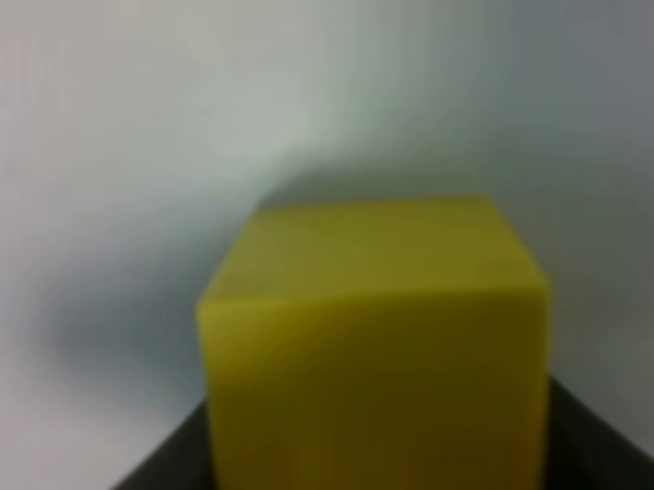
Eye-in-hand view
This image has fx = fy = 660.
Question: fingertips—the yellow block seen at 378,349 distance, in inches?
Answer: 1.7 in.

